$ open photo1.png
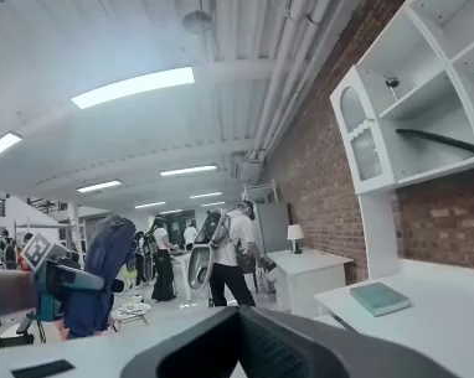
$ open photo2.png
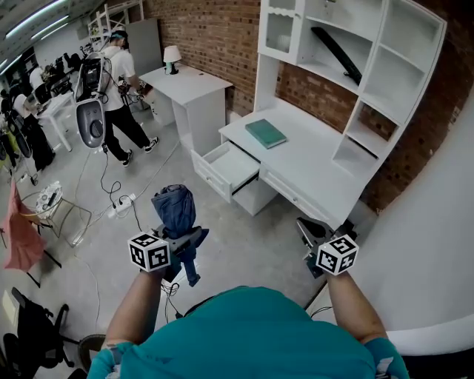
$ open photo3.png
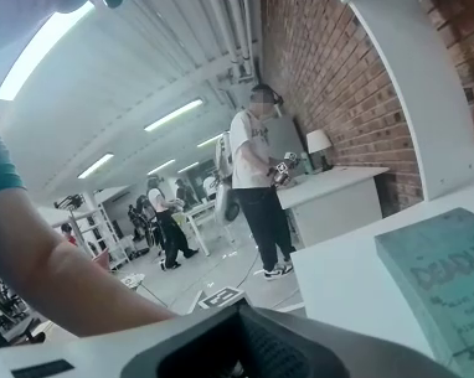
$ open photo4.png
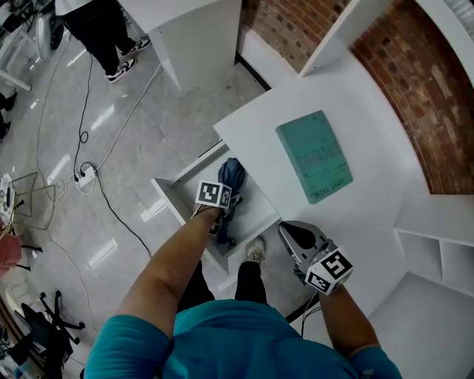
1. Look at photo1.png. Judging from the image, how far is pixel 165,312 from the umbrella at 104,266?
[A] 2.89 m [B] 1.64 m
[A] 2.89 m
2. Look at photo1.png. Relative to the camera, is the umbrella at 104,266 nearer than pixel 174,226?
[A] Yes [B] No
[A] Yes
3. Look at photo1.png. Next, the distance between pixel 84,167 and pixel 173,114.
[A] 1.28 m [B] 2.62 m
[B] 2.62 m
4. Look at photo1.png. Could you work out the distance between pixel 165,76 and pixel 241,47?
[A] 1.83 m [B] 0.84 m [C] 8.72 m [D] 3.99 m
[B] 0.84 m
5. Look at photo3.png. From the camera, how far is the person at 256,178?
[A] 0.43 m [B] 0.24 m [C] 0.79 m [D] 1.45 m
[D] 1.45 m
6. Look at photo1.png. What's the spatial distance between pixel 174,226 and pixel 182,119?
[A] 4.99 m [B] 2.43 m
[B] 2.43 m
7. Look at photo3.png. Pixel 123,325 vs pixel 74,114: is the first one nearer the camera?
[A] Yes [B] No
[A] Yes
